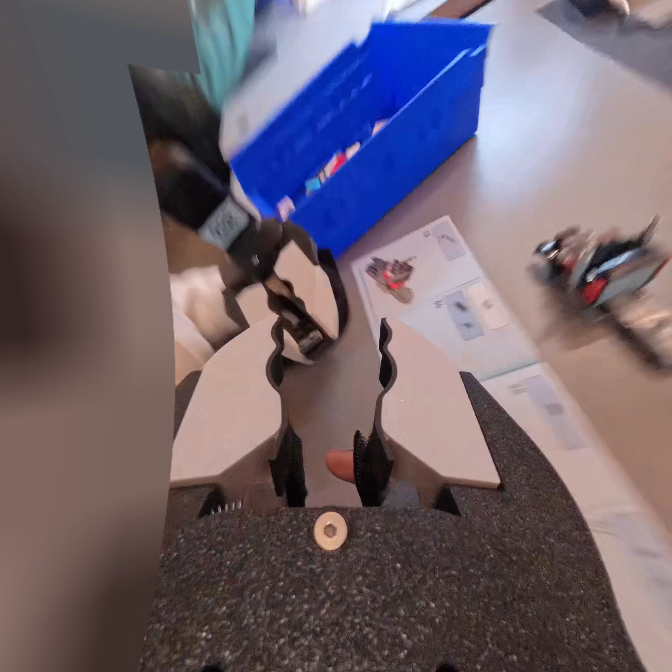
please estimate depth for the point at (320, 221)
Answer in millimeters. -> The point at (320, 221) sits about 326 millimeters away.
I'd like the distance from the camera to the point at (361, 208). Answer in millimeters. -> It's roughly 347 millimeters from the lens.
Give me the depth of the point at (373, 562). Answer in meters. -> Roughly 0.046 meters from the viewpoint.
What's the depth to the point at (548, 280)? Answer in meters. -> Somewhere near 0.255 meters.
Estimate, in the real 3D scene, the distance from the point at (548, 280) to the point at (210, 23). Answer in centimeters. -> Estimated: 87.6 centimeters.
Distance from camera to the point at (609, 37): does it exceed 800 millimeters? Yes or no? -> no
